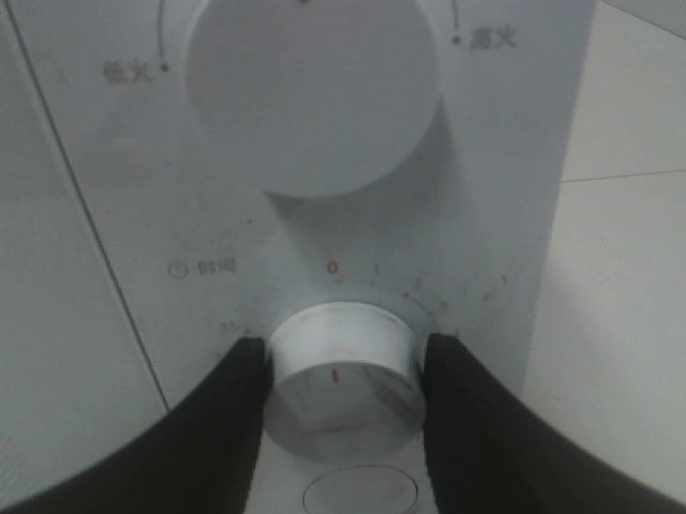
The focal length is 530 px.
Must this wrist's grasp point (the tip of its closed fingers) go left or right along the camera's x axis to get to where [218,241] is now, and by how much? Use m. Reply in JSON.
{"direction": "left", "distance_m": 0.026}

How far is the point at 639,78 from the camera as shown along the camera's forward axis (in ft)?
1.878

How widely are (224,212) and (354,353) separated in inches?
1.52

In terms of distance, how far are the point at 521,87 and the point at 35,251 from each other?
3.90 inches

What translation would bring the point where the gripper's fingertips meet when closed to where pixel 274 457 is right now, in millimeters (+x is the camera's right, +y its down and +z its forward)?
(-19, 31, 31)

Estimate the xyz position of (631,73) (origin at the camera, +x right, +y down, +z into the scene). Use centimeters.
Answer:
(31.3, -17.7, 58.6)

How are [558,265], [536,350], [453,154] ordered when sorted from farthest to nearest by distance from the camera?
[558,265], [536,350], [453,154]

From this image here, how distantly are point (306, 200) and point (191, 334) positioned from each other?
0.045 m

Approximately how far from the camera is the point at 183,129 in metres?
0.096

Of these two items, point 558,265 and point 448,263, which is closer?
point 448,263

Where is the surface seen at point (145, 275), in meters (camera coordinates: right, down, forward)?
(-0.042, 0.008, 0.114)

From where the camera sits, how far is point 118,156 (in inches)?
3.87

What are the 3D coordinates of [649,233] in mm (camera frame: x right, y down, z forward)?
(199, -2, 352)

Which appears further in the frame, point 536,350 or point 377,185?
point 536,350

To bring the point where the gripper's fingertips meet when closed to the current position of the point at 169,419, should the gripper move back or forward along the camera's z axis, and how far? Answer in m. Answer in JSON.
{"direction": "back", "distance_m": 0.039}

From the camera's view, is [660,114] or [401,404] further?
[660,114]

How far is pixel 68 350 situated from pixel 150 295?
2.7cm

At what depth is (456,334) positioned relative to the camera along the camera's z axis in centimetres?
12.9

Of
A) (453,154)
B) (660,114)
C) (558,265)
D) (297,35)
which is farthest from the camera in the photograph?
(660,114)

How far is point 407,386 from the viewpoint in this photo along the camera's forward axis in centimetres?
11.1

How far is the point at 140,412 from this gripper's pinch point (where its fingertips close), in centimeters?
5.7

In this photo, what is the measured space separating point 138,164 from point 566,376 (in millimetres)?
231

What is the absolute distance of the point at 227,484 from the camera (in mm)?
86

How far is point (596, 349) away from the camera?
27.3 centimetres

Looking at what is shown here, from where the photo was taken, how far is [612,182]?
1.343 ft

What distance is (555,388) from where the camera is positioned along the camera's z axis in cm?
25.5
